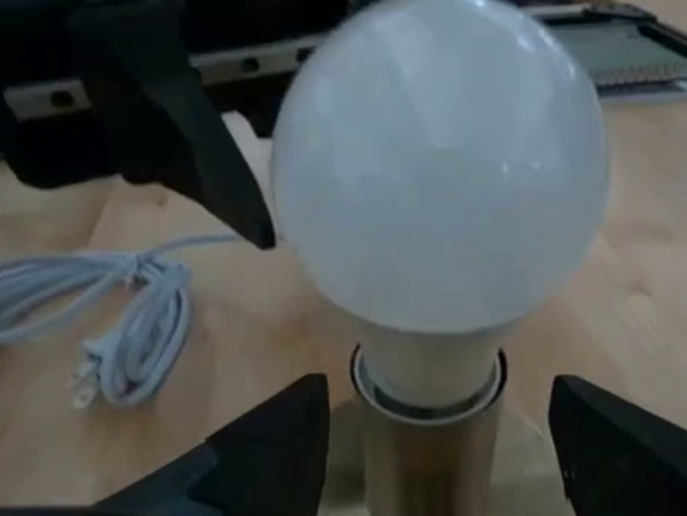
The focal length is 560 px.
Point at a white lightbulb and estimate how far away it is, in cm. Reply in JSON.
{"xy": [440, 165], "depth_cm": 8.3}
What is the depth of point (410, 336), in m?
0.10
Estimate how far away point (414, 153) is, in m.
0.08
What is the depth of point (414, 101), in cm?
8.3
